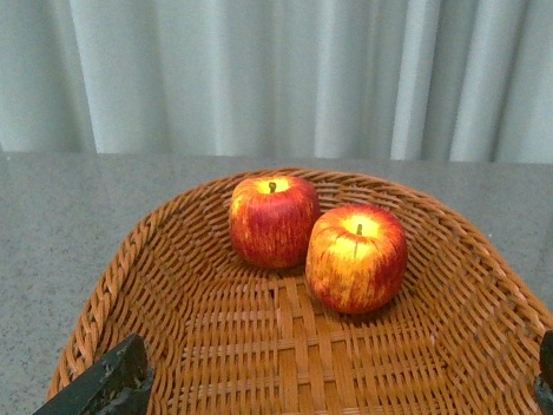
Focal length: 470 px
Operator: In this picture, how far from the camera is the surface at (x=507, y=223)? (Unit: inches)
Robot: 18.5 in
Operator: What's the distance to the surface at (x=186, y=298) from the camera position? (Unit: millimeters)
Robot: 328 mm
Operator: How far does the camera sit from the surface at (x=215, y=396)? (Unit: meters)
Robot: 0.255 m
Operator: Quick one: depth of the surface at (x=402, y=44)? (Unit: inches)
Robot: 23.2 in
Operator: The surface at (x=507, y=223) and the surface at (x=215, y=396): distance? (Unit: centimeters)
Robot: 35.6 cm
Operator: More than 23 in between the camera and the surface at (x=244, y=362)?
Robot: no
